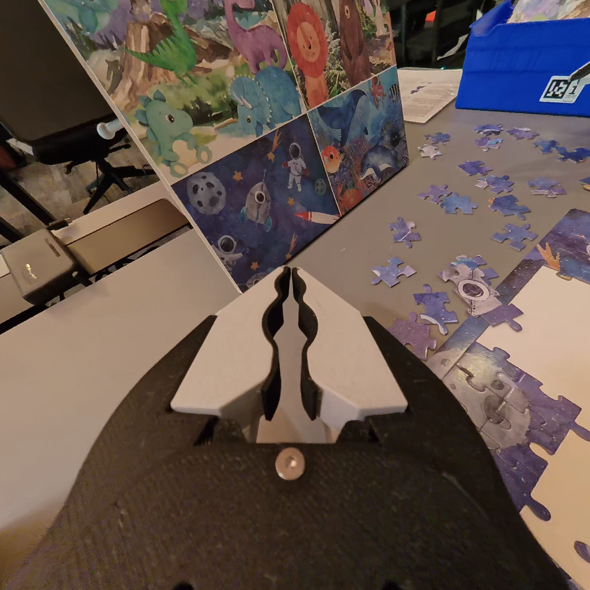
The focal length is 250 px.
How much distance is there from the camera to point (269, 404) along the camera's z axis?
72 millimetres

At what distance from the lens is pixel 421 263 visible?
241 mm

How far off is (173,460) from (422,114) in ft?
1.903

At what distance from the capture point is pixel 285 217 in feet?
0.821

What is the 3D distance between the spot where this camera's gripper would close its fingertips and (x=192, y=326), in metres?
0.133

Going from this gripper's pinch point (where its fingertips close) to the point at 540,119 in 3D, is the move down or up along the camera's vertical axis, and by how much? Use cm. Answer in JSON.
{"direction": "up", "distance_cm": 25.1}

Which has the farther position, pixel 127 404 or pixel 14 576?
pixel 14 576

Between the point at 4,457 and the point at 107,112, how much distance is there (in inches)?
10.35

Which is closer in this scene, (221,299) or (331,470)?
(331,470)

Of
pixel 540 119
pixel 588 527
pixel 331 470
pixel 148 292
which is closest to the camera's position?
pixel 331 470

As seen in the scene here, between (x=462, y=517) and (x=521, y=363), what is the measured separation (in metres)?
0.183

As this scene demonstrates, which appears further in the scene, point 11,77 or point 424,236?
point 424,236

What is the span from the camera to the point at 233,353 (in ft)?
0.262

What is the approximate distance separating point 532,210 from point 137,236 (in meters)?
0.474

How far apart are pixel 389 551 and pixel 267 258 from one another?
0.226 m

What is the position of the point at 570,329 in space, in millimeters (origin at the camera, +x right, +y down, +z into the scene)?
(203, 25, 183)

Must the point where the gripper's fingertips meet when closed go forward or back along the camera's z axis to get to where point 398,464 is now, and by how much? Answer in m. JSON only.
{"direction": "back", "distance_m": 0.103}

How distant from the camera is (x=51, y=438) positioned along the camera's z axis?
18.8 centimetres

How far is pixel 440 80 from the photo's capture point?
52.8 cm

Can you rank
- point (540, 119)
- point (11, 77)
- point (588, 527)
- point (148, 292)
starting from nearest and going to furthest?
point (588, 527) → point (11, 77) → point (148, 292) → point (540, 119)

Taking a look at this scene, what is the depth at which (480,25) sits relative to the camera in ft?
1.247

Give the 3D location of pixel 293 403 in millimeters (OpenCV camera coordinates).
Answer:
(-1, 79, 179)

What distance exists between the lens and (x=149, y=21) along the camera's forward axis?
15.7 cm

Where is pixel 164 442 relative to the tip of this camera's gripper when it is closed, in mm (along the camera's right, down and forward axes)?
(-30, 48, -96)

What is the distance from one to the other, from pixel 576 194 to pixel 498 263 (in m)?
0.147

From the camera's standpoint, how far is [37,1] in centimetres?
14.4

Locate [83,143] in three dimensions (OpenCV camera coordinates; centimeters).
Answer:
(-127.7, -91.1, 149.4)
